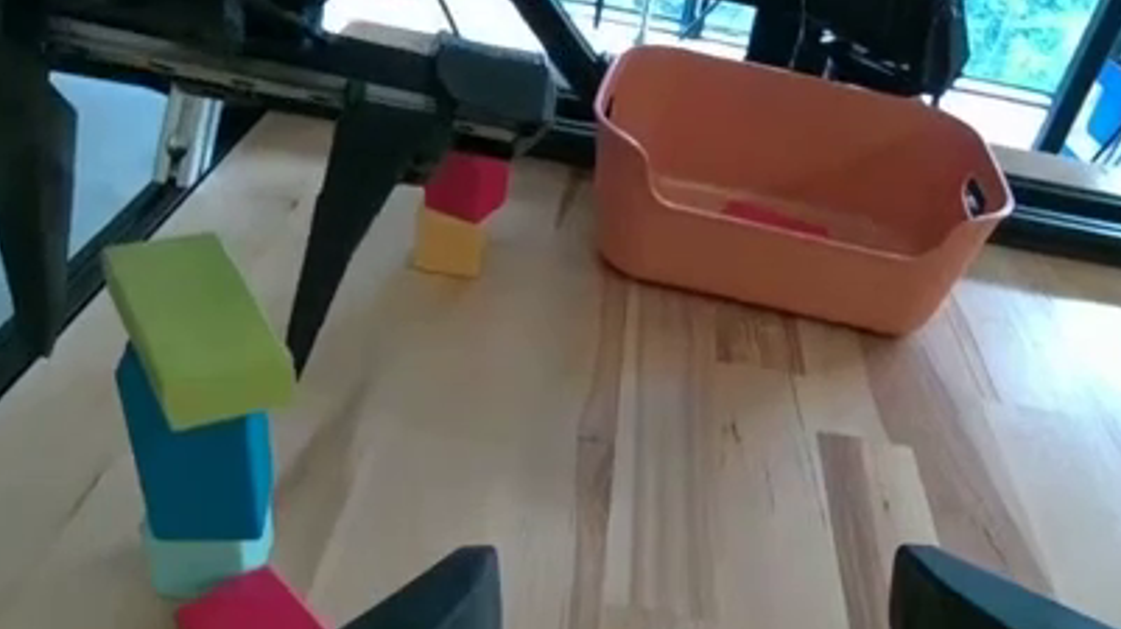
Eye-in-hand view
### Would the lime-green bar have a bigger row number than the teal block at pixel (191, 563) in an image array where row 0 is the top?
No.

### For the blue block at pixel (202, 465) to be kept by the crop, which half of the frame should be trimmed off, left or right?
Right.

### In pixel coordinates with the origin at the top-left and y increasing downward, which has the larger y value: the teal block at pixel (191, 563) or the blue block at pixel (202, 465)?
The teal block.

